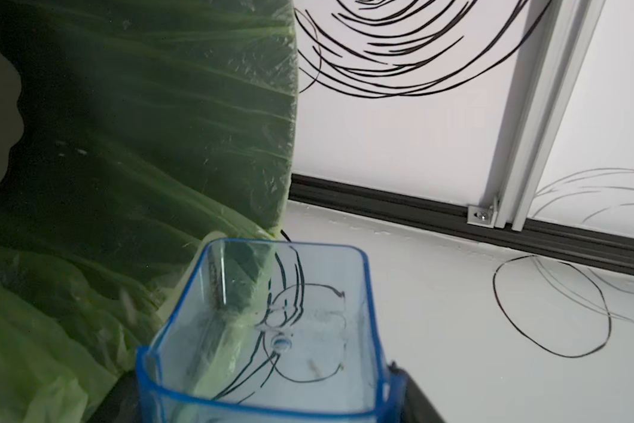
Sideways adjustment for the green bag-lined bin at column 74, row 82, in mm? It's 130 millimetres left.
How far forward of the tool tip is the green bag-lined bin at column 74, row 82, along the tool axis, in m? The green bag-lined bin at column 74, row 82 is 0.201 metres ahead.
